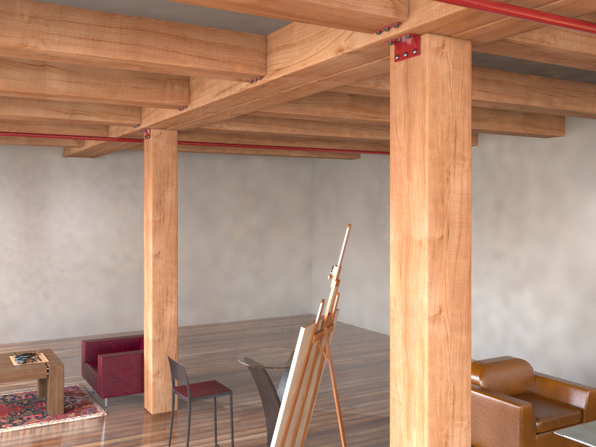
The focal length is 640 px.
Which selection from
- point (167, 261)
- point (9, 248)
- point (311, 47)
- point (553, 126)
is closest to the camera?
point (311, 47)

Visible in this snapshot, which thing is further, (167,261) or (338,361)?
(338,361)

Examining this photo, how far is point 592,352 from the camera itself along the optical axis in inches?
304

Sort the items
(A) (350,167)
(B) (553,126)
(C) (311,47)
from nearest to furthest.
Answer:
(C) (311,47), (B) (553,126), (A) (350,167)

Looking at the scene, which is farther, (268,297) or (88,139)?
(268,297)

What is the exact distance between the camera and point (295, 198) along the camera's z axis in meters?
13.1

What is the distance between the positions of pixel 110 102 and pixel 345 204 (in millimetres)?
7336

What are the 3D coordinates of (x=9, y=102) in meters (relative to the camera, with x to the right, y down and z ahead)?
(-2.78, -1.17, 6.15)

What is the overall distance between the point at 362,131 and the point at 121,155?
199 inches

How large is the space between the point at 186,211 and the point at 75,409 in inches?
213

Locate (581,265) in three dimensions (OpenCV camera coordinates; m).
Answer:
(3.46, 0.51, 7.84)

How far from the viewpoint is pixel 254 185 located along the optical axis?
12675 millimetres

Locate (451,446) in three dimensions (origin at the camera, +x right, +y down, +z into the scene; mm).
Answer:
(756, 1097, 3175)

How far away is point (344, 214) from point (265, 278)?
206cm

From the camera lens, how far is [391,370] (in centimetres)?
332

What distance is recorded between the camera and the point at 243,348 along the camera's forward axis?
10.2m

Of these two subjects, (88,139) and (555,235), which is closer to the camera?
(88,139)

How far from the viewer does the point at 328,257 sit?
12.8m

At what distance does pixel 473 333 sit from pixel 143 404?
4828mm

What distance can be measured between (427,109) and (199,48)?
5.47ft

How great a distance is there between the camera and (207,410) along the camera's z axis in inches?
279

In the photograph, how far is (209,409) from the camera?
23.3ft

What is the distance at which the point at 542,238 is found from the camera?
8317 millimetres
